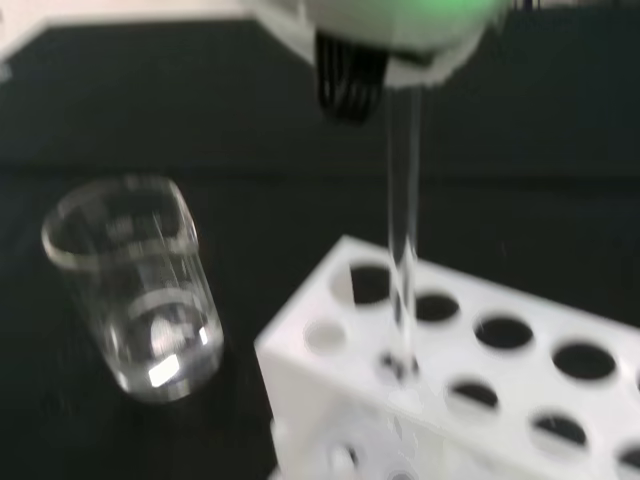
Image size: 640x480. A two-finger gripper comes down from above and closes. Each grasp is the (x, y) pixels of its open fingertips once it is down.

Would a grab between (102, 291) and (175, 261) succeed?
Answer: No

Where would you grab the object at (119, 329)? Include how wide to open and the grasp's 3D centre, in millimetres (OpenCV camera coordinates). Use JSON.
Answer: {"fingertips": [[45, 296], [214, 229]], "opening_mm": 89, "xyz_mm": [-97, 11, 316]}

